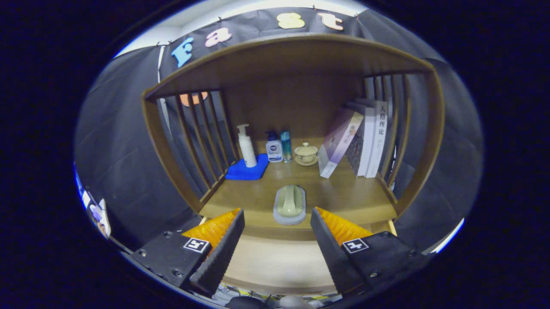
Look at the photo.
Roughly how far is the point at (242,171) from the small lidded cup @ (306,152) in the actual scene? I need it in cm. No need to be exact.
~24 centimetres
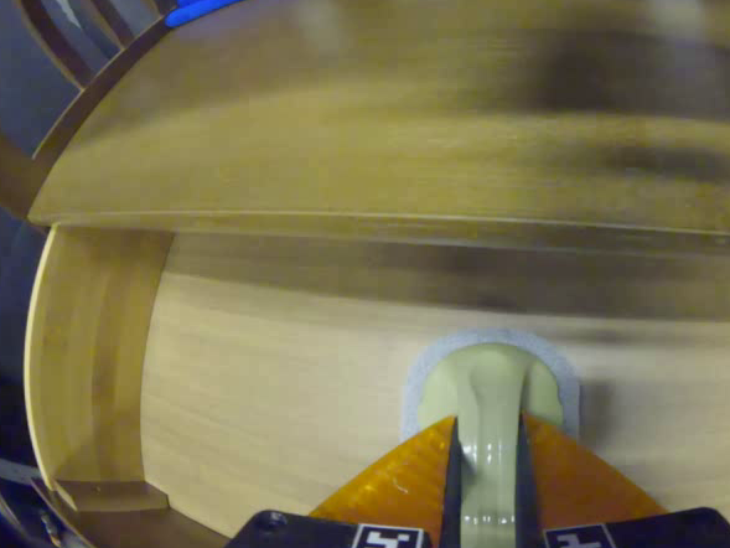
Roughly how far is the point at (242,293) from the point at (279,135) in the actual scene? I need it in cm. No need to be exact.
~15 centimetres
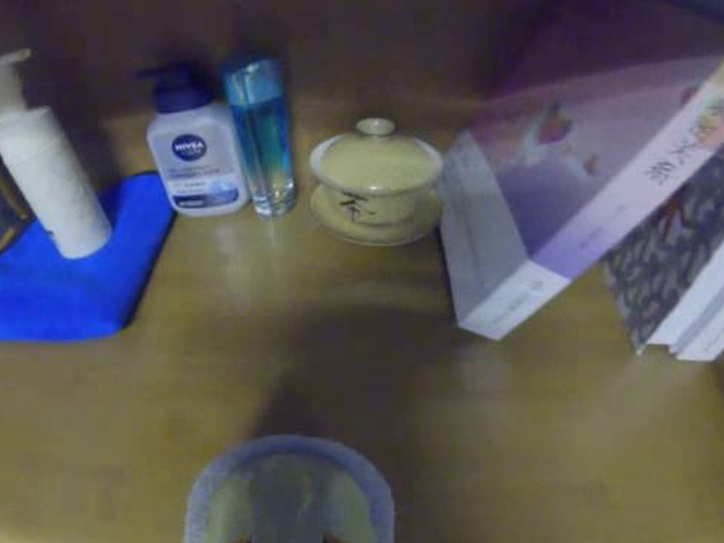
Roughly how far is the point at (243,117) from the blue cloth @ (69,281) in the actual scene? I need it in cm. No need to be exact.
~16 centimetres
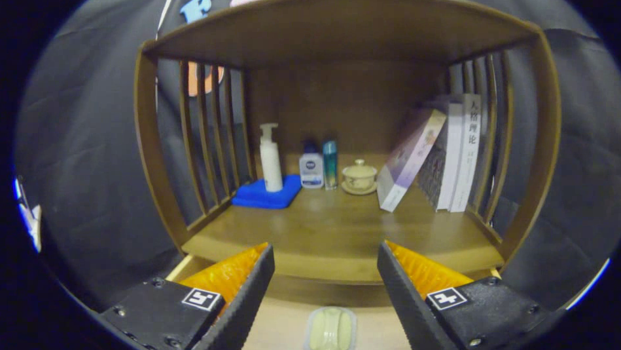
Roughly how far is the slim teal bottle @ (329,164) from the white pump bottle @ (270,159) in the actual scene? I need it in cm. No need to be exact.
~14 centimetres
